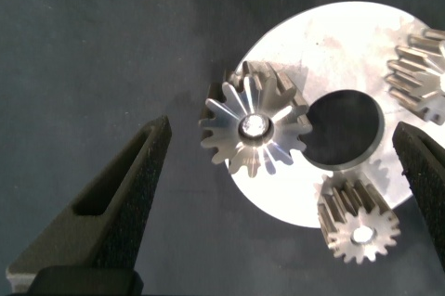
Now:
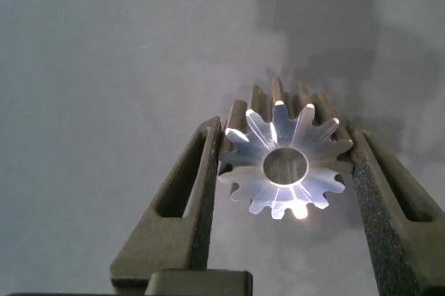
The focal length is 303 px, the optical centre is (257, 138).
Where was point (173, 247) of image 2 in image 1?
on the gripper
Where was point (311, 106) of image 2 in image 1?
moved
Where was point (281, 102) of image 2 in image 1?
moved
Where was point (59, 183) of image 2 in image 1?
out of view
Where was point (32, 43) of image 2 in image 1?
out of view
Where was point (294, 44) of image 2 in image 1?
[31, 229]
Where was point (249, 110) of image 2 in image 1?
moved
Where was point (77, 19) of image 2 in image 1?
out of view
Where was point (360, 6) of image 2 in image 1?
[57, 189]
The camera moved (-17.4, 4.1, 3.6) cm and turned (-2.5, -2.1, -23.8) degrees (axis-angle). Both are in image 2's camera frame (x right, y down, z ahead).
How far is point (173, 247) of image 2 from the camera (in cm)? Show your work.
Same point in image 1: it moves with the camera, so can't triangulate
Estimated depth ≈ 6.8 cm
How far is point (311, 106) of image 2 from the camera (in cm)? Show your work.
Same point in image 1: it moved, so can't triangulate
Estimated depth ≈ 10.2 cm
